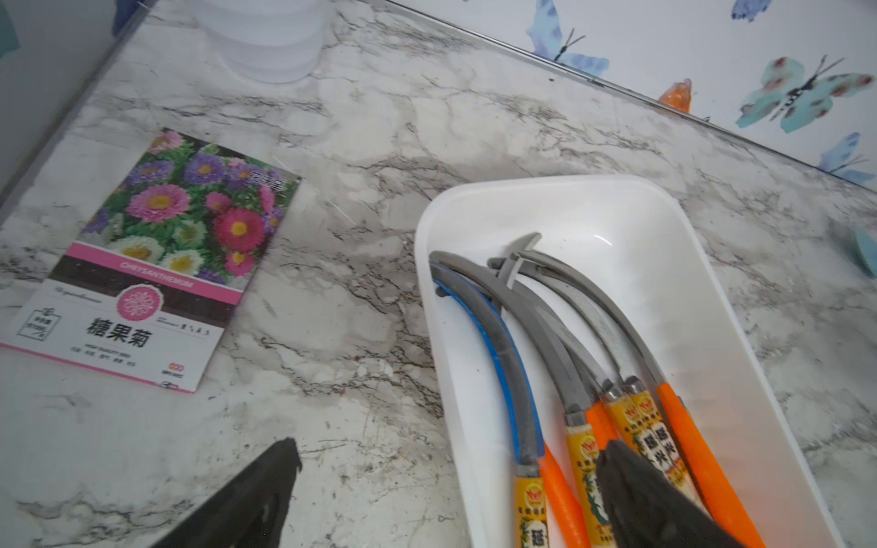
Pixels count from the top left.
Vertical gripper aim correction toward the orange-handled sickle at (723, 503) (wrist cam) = down
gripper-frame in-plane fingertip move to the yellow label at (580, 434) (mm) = right: 103; down: 113
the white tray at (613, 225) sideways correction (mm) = right: 177
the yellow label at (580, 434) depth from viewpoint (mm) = 229
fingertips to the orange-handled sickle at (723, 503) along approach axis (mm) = 70
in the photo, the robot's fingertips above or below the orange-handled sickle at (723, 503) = above
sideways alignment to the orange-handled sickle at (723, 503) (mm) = right: 210
